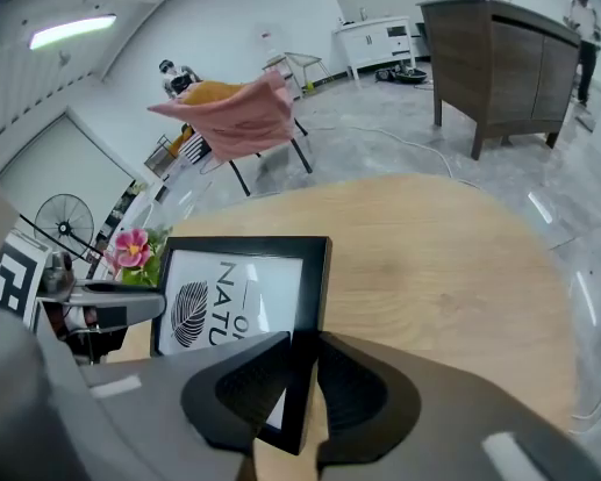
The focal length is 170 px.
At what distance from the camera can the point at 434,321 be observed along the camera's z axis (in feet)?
0.405

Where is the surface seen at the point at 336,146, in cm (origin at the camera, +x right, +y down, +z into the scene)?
(25.0, -66.8, 116.2)

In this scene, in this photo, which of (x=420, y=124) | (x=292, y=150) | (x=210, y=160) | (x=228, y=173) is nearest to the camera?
(x=420, y=124)

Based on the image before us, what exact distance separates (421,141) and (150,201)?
11.704ft

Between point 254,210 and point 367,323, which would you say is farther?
point 254,210

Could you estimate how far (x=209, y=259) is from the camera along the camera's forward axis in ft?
0.514

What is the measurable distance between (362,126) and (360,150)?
0.361 metres

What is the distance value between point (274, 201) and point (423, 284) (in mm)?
255

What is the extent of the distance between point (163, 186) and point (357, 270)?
4.288 meters

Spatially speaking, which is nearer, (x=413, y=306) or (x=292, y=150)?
(x=413, y=306)

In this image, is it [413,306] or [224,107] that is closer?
[413,306]

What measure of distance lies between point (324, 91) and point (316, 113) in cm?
93.5

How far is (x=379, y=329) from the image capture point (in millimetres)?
141

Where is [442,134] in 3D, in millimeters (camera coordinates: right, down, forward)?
(875, -684, 823)

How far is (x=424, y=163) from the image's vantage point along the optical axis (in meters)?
0.772

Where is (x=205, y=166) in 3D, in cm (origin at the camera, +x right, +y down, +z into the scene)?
(-143.5, -112.1, 239.5)

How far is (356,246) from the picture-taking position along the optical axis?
0.195 metres

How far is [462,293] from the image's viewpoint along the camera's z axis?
12.3 cm

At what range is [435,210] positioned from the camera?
0.173 metres

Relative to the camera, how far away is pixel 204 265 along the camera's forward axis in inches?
6.19

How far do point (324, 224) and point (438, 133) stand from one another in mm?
1234

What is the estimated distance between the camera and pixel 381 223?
0.195 meters

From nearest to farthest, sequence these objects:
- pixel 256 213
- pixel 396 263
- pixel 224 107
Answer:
pixel 396 263 → pixel 256 213 → pixel 224 107
